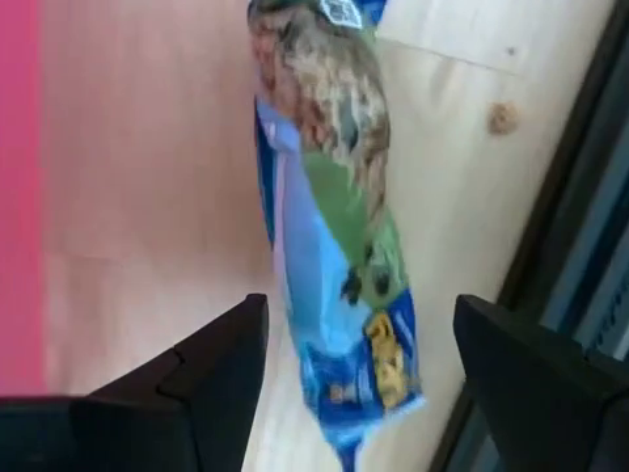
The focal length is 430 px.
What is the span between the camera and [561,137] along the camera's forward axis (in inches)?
4.43

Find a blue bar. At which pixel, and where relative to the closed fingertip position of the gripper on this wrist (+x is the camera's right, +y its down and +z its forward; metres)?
[333, 171], offset (-0.008, -0.032, -0.021)

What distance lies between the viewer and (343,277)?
98mm

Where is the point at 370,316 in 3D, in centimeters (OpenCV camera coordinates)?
(1.4, 2.0, 10.6)

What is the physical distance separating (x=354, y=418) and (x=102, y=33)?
4.35 inches

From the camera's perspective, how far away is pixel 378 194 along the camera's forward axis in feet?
0.313

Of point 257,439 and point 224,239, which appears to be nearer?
point 224,239

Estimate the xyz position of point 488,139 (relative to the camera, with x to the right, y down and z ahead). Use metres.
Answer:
(0.046, -0.025, 0.111)

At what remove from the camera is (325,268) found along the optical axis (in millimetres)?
95

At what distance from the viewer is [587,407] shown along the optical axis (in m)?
0.060

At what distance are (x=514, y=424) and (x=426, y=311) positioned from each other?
50 millimetres

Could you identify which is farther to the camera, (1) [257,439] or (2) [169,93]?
(1) [257,439]

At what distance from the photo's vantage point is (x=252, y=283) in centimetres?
11.8

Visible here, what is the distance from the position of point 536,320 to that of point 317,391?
6.4 cm

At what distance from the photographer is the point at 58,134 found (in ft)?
0.324

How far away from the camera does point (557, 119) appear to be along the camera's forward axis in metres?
0.111

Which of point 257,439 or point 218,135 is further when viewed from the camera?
point 257,439

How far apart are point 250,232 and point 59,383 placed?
2.80 inches
